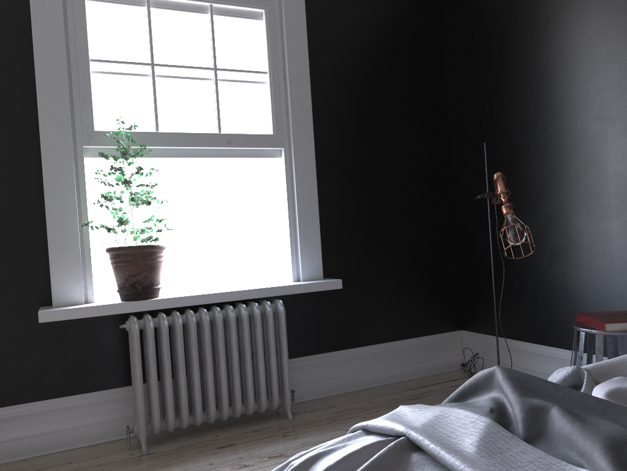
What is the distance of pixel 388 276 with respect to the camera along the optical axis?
14.7ft

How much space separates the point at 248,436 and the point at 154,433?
0.58m

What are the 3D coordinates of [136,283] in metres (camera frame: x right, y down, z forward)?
(-1.10, 0.23, 3.36)

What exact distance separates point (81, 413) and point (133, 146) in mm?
1743

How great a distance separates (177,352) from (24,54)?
6.84ft

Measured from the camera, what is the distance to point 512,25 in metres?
4.06

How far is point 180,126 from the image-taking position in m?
3.70

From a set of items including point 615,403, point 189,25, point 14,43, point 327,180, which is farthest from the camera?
point 327,180

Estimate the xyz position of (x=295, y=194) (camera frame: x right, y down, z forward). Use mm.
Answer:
(-133, -385, 4006)

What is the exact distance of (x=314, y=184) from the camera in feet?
13.3

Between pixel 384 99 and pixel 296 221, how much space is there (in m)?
1.35

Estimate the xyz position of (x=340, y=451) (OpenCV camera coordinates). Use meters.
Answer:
(0.07, 0.57, 1.50)

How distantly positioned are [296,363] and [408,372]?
1.02m

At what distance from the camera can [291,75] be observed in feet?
13.1

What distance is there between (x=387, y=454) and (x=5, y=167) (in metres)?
3.04

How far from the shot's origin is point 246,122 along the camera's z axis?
3.90 metres

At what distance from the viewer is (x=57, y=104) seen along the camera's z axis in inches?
131

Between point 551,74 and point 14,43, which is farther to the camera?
point 551,74

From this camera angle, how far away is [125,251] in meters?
3.31

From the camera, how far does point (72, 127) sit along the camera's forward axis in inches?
134

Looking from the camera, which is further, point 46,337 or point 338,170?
point 338,170

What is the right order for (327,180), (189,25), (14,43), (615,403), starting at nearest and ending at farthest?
1. (615,403)
2. (14,43)
3. (189,25)
4. (327,180)
